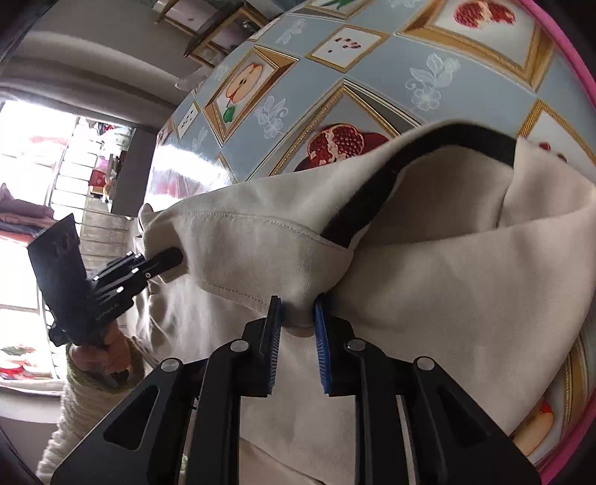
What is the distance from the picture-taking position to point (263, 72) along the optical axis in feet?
0.71

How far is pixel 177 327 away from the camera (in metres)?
0.23

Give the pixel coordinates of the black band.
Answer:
(372, 194)

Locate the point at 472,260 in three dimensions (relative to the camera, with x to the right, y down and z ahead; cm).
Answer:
(7.8, 0.6, 7.9)

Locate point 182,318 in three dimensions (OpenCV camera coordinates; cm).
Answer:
(-12.8, 8.1, 22.8)

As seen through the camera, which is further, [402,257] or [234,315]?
[234,315]

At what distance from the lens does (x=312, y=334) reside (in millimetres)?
126

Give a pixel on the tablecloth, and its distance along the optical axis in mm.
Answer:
(335, 93), 156 mm

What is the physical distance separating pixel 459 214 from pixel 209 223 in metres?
0.15

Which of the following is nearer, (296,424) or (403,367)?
(403,367)

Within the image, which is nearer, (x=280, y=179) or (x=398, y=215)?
(x=398, y=215)

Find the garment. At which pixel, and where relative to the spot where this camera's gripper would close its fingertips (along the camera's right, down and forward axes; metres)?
[447,280], offset (0.067, -0.022, -0.043)

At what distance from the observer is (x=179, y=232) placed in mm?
174

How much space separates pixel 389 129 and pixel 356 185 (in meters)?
0.06

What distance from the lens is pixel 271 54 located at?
21.5cm

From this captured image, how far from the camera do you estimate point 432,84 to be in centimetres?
10.7

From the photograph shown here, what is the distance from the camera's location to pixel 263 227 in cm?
12.5

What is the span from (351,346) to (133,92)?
1.83 metres

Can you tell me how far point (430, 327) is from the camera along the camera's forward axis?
88mm

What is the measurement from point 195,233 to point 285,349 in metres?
0.10
